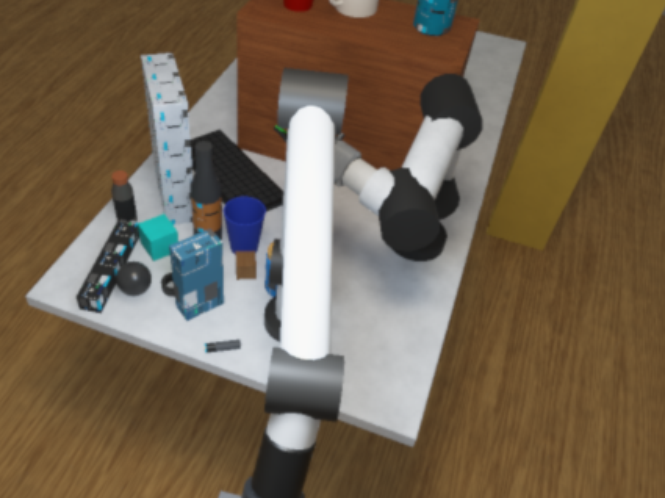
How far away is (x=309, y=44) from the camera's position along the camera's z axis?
51.70 inches

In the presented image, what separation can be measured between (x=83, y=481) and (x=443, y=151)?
4.156ft

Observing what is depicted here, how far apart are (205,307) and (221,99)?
715 millimetres

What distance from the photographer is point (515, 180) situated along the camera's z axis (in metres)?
2.284

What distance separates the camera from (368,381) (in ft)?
3.701

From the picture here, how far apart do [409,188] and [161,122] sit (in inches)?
18.53

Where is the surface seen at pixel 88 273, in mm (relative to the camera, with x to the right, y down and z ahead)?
(-478, 47, 1228)

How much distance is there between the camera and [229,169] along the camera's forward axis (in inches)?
57.70

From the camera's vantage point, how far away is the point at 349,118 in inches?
55.09

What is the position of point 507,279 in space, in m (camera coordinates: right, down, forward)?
(0.616, 0.109, 2.326)

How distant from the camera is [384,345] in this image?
118.7cm

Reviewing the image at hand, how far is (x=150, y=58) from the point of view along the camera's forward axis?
1243 mm

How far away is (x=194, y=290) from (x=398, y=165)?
0.561 metres

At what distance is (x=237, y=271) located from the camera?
124.1cm

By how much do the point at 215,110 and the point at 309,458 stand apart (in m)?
1.118

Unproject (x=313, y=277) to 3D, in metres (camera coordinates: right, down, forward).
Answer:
(-0.023, 0.034, 0.759)

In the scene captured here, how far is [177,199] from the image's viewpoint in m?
1.301
